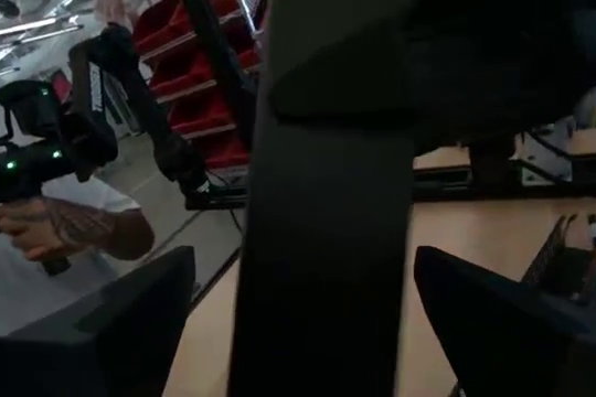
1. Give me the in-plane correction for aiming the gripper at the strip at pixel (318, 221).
0.2 cm right and 1.4 cm up.
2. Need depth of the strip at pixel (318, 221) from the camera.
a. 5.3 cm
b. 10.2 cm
b
